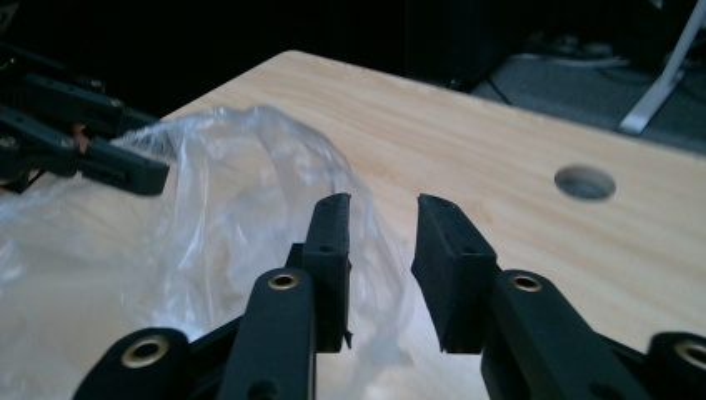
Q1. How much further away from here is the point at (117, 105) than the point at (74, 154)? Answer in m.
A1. 0.047

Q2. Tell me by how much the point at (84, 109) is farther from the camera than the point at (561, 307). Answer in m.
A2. 0.158

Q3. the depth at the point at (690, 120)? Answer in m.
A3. 1.291

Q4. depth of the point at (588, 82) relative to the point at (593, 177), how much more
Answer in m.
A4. 1.237

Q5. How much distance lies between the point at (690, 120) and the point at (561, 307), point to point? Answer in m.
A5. 1.730

